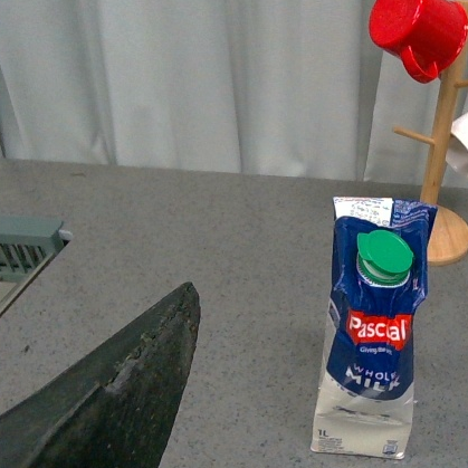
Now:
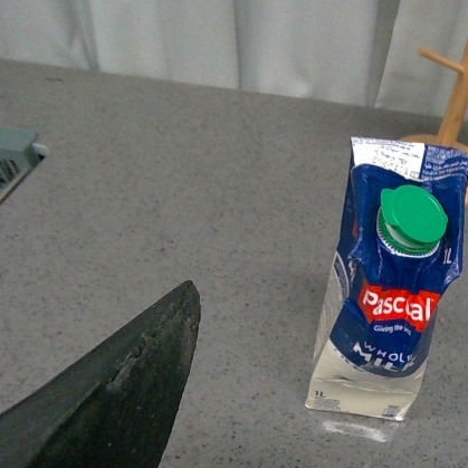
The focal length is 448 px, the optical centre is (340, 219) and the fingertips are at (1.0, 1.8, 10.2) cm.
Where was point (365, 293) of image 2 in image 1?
[350, 319]
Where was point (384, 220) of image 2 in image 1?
[361, 258]
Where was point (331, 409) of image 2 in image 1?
[334, 450]
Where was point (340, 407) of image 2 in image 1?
[342, 446]
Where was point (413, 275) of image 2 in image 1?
[389, 302]
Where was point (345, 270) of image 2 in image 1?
[336, 309]
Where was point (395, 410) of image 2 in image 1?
[394, 446]
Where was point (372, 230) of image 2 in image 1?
[353, 267]
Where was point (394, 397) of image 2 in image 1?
[391, 430]
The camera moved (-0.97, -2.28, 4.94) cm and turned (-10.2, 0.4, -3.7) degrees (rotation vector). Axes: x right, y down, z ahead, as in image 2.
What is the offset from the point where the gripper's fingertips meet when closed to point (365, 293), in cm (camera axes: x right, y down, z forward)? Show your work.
Match in image 1: (350, 319)
Lens distortion: small
With the camera's turn undone = (350, 319) rotated by (10.2, -0.4, 3.7) degrees = (343, 238)
Disparity in y = 238 - 293 = -55 px
Pixels from centre = 238 - 219 = 19 px
Depth = (focal length * move down - pixels from centre * move ahead) / disparity = (448 * (-2.28) - 19 * 4.94) / (-55) = (-1021.44 - 93.86) / (-55) = -1115.3 / (-55) = 20.3 cm
Right of the camera = (x - centre x) * depth / focal length = (365 - 340) * 20.3 / 448 = 1.1 cm
Down from the camera = (y - centre y) * depth / focal length = (293 - 219) * 20.3 / 448 = 3.4 cm
From the fingertips = (right, down, depth) - fingertips = (1.1, 3.4, 20.3) - (1.0, 1.8, 10.2) = (0.1, 1.6, 10.1) cm
Would closing now pinch that exact spot? no
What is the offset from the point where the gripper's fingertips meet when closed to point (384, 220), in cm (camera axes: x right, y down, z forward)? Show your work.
Match in image 1: (361, 258)
Lens distortion: small
With the camera's turn undone = (361, 258) rotated by (10.2, -0.4, 3.7) degrees = (358, 179)
Disparity in y = 179 - 220 = -41 px
Pixels from centre = 179 - 219 = -40 px
Depth = (focal length * move down - pixels from centre * move ahead) / disparity = (448 * (-2.28) - (-40) * 4.94) / (-41) = (-1021.44 - (-197.6)) / (-41) = -823.84 / (-41) = 20.1 cm
Right of the camera = (x - centre x) * depth / focal length = (384 - 340) * 20.1 / 448 = 2.0 cm
Down from the camera = (y - centre y) * depth / focal length = (220 - 219) * 20.1 / 448 = 0.0 cm
From the fingertips = (right, down, depth) - fingertips = (2.0, 0.0, 20.1) - (1.0, 1.8, 10.2) = (1.0, -1.8, 9.9) cm
Would closing now pinch that exact spot? no
